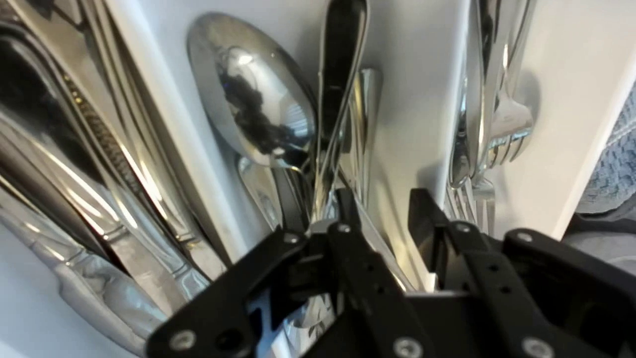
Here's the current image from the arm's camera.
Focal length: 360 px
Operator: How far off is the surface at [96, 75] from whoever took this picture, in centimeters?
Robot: 11.1 cm
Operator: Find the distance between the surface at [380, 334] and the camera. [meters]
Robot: 0.072 m
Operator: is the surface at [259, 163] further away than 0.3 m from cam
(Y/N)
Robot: N
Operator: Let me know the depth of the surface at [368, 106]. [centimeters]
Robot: 15.4 cm
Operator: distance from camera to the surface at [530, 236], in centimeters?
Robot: 12.0 cm
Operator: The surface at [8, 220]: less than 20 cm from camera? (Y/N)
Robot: Y
